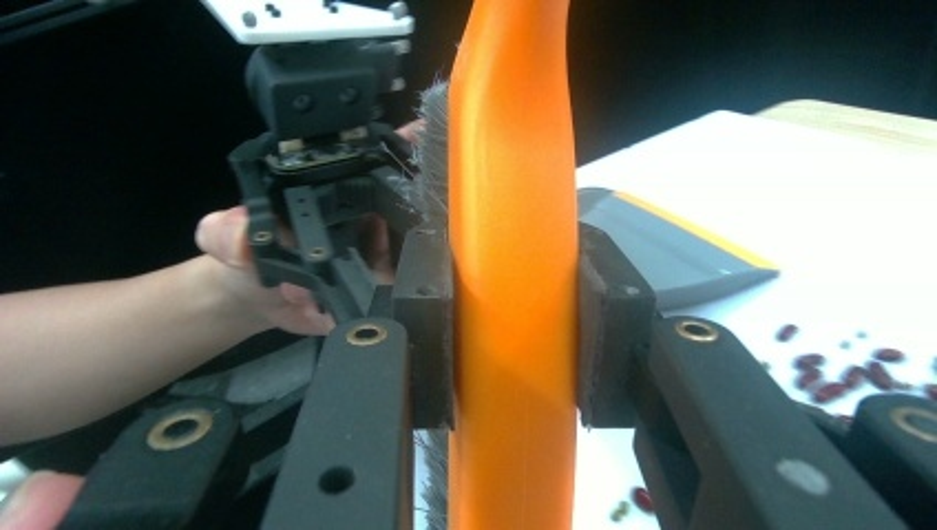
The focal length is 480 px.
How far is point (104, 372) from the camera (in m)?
0.32
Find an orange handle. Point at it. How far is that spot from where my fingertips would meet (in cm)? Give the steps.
Where the fingertips would meet: pixel (505, 292), depth ≈ 11.2 cm
Orange handle: pixel (513, 252), depth ≈ 8.1 cm
Ahead = object depth - fingertip depth = 8.1 - 11.2 = -3.1 cm
Right of the fingertips ≈ -0.1 cm
Down from the fingertips ≈ -0.9 cm
Total distance = √(ahead² + right² + down²) = √((-3.1)² + (-0.1)² + (-0.9)²) = 3.2 cm
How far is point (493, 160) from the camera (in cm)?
7.9
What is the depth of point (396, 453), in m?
0.05
